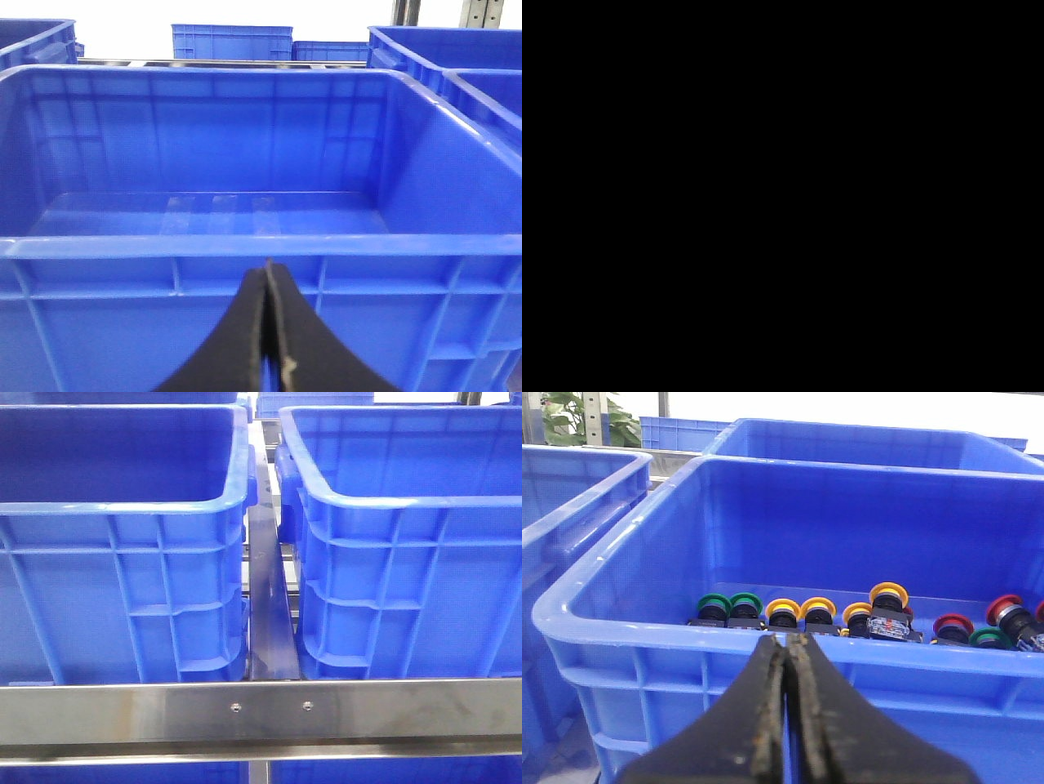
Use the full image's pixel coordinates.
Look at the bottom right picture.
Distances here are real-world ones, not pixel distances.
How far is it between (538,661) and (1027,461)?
0.572 meters

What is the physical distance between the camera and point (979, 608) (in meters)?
0.489

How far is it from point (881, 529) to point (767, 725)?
0.414 meters

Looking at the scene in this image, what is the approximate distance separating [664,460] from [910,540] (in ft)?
2.755

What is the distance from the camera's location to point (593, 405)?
128.2cm

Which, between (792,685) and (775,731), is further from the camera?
(792,685)

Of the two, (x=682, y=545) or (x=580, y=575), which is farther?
(x=682, y=545)

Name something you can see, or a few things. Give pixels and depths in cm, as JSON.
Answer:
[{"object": "blue bin", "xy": [619, 630], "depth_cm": 17.0}]

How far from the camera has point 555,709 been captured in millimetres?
284

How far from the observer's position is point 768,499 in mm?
453

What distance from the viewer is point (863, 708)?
0.077m

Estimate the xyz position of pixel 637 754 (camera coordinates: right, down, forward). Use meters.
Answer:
(-0.075, 0.093, 0.207)

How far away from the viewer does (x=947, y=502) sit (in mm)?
443

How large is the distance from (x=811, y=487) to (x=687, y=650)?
1.012ft

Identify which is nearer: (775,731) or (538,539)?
(775,731)

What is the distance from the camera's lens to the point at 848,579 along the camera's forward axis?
0.495 m

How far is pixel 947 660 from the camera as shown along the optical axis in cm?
16.3

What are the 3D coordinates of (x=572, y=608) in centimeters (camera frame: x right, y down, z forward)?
(-9.9, 1.7, 19.1)
